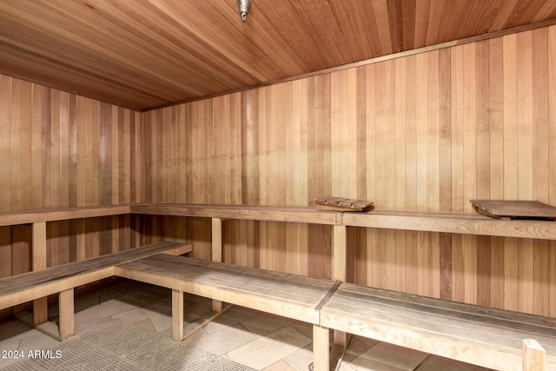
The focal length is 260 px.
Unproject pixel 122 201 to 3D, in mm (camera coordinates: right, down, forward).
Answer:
(-1978, 198, 3291)

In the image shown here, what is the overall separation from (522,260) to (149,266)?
277 cm

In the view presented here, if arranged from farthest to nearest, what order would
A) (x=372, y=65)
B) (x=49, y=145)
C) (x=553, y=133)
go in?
1. (x=49, y=145)
2. (x=372, y=65)
3. (x=553, y=133)

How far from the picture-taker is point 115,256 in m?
2.57

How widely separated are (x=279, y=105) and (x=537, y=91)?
6.12 feet

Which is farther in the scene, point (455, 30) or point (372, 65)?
point (372, 65)

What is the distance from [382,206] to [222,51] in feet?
5.69

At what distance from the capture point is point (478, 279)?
71.4 inches

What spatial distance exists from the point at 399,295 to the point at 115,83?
10.0 feet

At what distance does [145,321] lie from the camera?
7.66ft

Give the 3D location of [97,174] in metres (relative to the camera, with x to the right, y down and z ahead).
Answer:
(-2.11, -0.13, 3.04)

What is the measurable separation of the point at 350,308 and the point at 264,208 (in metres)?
1.06

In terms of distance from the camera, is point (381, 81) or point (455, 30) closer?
point (455, 30)

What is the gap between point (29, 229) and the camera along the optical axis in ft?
8.13

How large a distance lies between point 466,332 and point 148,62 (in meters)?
2.72

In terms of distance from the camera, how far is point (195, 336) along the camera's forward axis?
6.85 ft

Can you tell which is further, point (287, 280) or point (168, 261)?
point (168, 261)

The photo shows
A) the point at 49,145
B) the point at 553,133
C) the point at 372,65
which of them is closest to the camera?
the point at 553,133

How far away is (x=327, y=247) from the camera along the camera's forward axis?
232 cm

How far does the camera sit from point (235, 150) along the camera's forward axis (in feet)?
9.07

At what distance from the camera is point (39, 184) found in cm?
255

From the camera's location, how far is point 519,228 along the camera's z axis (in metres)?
1.34

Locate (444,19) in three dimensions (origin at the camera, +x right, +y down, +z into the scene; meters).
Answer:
(1.03, -1.03, 1.60)
